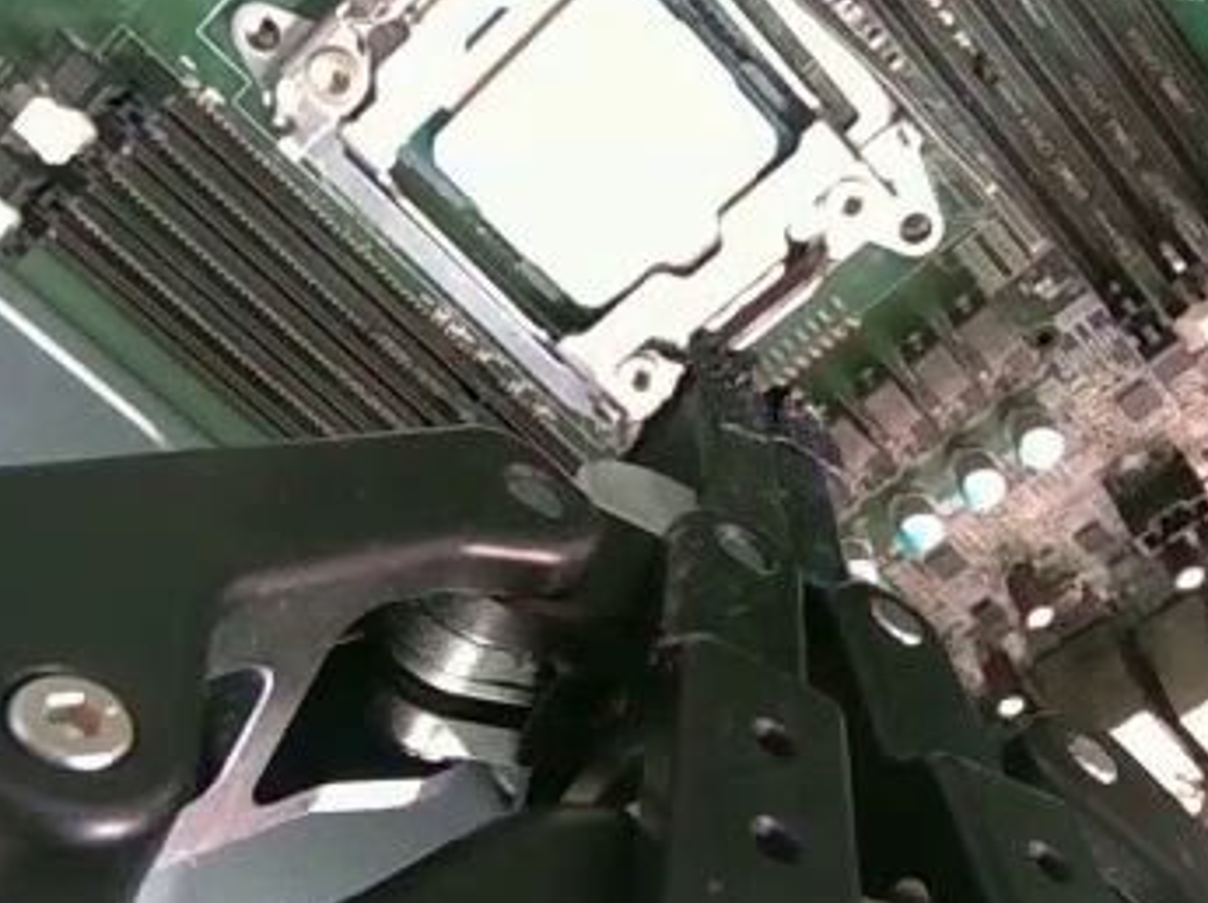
left or right: which way does the cover @ 351,110 go to reach the cpu?
=> right
Given a 20 millimetres finger opening, is the cpu narrow enough?
=> nope
